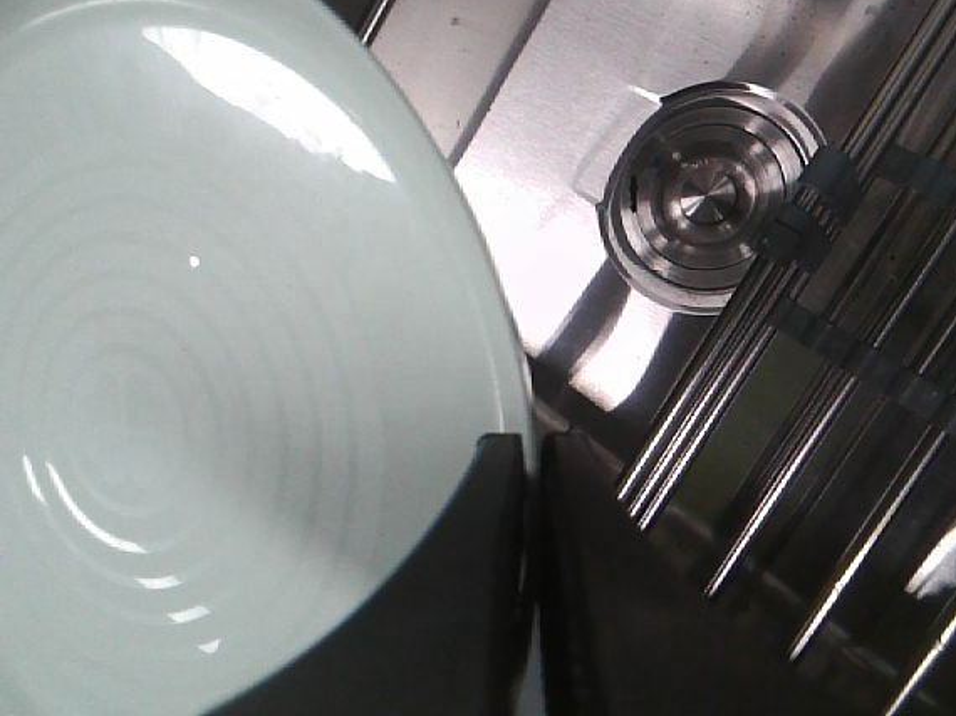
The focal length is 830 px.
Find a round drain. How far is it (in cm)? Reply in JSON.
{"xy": [713, 163], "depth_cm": 49.0}
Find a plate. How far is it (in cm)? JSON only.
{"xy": [262, 356], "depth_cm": 15.2}
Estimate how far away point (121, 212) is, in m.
0.157
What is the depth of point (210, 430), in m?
0.153
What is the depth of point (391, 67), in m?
0.590
